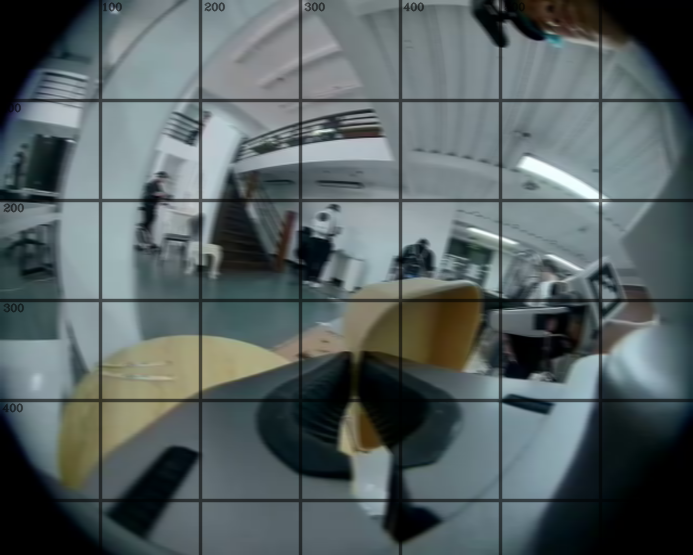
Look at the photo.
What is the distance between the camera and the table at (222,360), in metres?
0.35
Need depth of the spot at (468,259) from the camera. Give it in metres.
4.51
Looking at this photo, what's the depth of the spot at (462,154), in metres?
1.75
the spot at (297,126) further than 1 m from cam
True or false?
true
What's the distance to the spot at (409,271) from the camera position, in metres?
2.54
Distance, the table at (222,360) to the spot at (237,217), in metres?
3.91
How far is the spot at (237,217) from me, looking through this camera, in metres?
3.21
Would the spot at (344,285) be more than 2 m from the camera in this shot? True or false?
true
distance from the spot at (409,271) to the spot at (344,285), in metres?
1.46
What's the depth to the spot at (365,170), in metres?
3.18
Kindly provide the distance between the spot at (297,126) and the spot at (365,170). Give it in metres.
2.27
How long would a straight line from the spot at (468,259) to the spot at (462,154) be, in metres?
3.73
